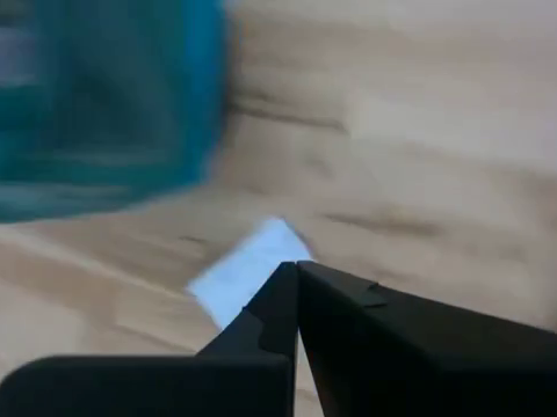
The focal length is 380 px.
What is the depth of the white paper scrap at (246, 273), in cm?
36.1
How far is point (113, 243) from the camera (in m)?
0.375
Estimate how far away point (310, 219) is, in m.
0.323
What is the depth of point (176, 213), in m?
0.357
